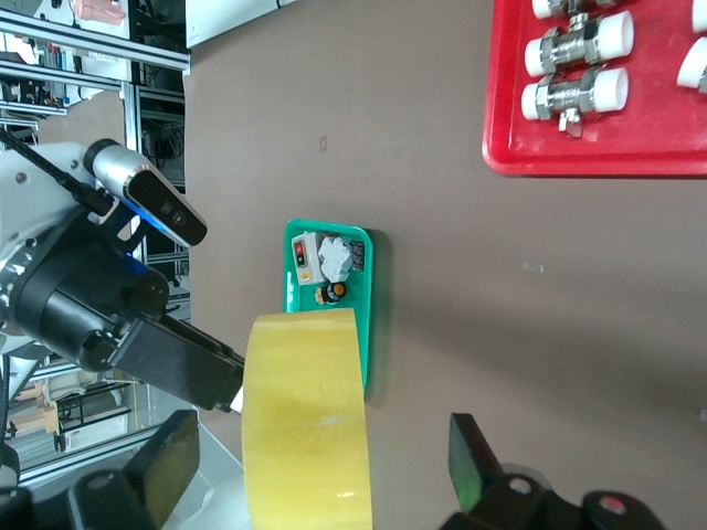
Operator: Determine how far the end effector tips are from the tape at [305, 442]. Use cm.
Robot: It measures 1.1 centimetres.
